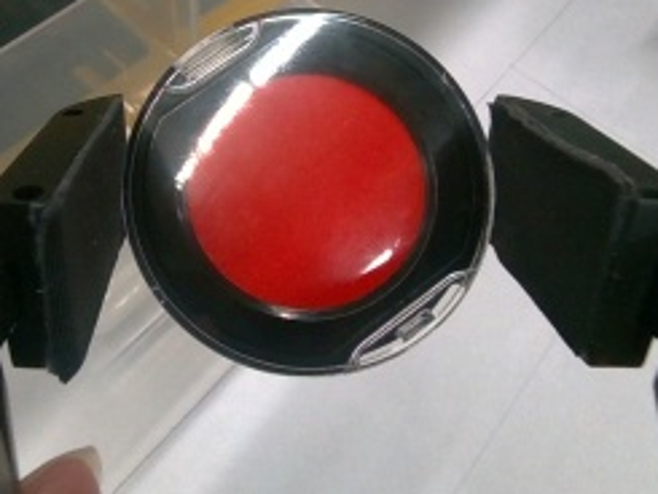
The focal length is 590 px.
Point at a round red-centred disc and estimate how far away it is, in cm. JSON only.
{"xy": [307, 191], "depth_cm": 9.0}
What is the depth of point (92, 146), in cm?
8.8
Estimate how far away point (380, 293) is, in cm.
8.7
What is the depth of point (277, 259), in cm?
8.8
